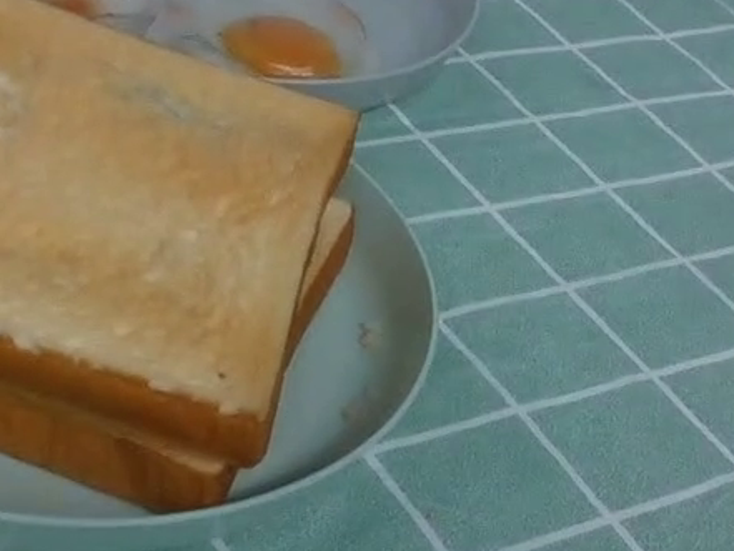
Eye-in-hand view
The surface at (x=488, y=24) — depth? Roughly is fine. 596 millimetres
From where this photo was taken, how far away is the surface at (x=2, y=395)? Roughly is fine. 329 millimetres
Who is nearer to the camera, the surface at (x=495, y=430) or the surface at (x=451, y=117)? the surface at (x=495, y=430)
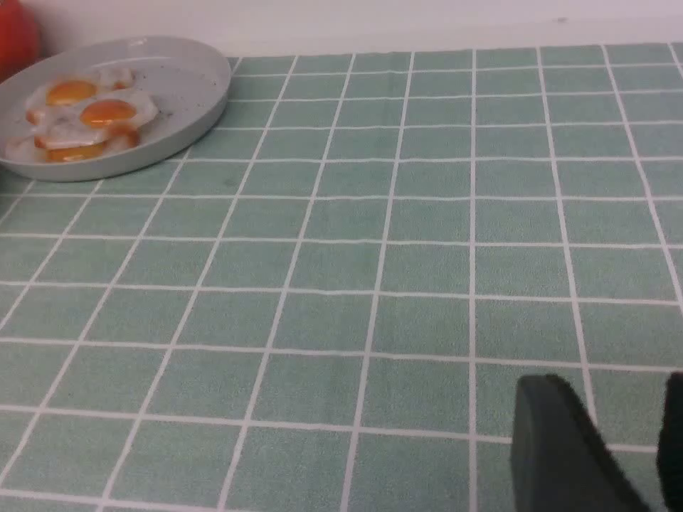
The surface at (x=287, y=107) — depth? Roughly is fine. 483 millimetres
From where this photo was taken, how far away is the surface at (x=293, y=124)? Roughly is fine. 462 millimetres
Who is nearer to the camera, the surface at (x=400, y=211) or the surface at (x=639, y=326)? the surface at (x=639, y=326)
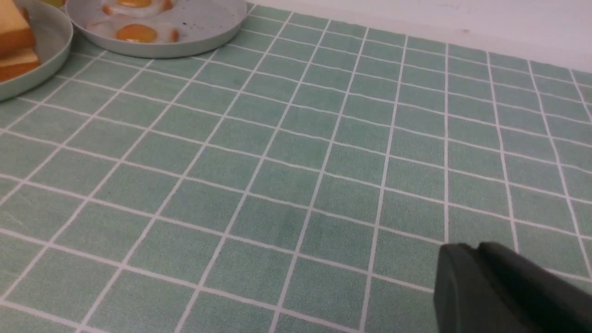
The surface at (x=407, y=126) — depth? Roughly is fine. 382 millimetres
From where this photo was taken, how far away is the surface at (x=540, y=67)? Roughly is fine. 492 millimetres
Who is nearer to the camera, the surface at (x=184, y=196) or the surface at (x=75, y=105)? the surface at (x=184, y=196)
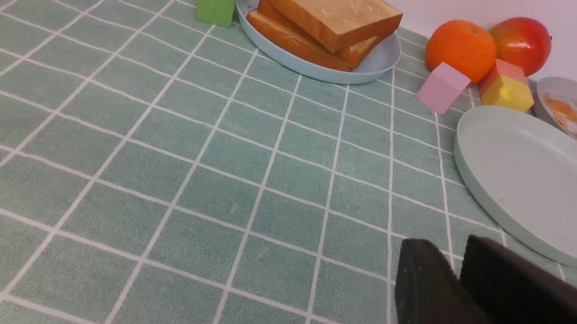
The surface at (x=35, y=28) — depth? Roughly is fine. 326 millimetres
From where this photo was taken, how far away is the surface at (x=185, y=47)? Roughly is fine. 374 millimetres
Who is nearer to the camera, the surface at (x=342, y=210) or the surface at (x=181, y=310)? the surface at (x=181, y=310)
